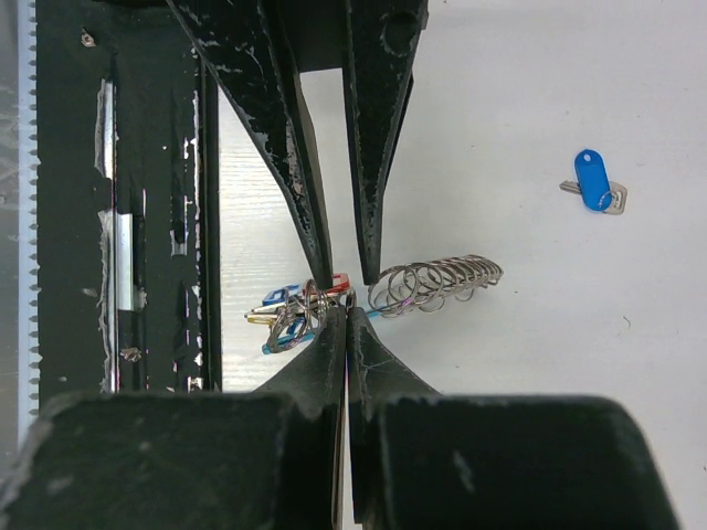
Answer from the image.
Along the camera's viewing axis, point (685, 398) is thirteen inches out.
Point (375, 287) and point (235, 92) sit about nine inches from each other.
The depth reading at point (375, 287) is twelve inches.
